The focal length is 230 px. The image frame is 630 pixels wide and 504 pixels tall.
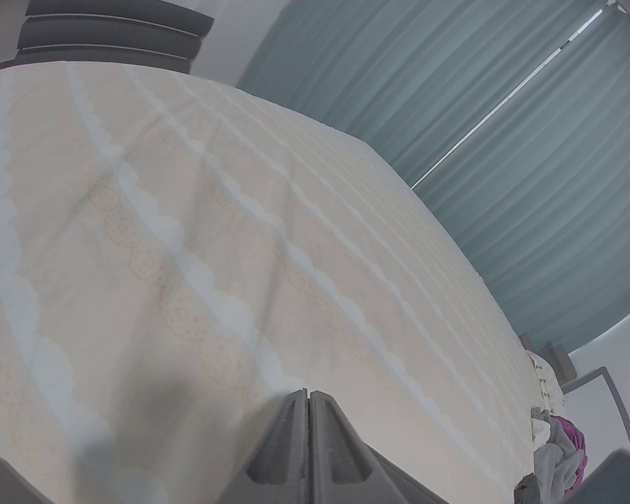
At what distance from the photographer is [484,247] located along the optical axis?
118.6 cm

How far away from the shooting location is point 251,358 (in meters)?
0.094

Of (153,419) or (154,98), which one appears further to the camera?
(154,98)

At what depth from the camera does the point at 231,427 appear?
69mm

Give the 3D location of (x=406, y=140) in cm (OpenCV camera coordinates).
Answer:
(54.0, -67.7, 124.5)

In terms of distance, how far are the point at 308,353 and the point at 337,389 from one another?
1.05 inches

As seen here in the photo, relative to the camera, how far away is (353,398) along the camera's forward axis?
11.3cm

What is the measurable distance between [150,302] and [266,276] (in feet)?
0.219

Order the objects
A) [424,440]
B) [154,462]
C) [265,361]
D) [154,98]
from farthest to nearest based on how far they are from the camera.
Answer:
[154,98] → [424,440] → [265,361] → [154,462]

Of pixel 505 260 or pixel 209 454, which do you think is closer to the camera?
pixel 209 454

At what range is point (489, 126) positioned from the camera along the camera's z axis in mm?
987

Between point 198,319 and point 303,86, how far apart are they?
1.825 meters

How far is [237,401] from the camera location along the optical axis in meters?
0.078

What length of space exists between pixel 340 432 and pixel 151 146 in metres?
0.214

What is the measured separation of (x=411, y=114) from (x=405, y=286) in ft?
4.413

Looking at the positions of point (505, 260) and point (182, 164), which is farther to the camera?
point (505, 260)

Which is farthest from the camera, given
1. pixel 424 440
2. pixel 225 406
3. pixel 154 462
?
pixel 424 440

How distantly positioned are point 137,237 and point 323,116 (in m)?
1.649

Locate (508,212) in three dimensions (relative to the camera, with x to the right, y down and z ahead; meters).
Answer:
(1.112, -0.261, 1.064)

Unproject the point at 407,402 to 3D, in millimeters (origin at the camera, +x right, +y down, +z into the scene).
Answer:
(70, 109, 137)

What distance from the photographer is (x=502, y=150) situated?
993 mm

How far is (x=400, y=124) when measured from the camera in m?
1.230

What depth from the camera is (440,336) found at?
0.779ft
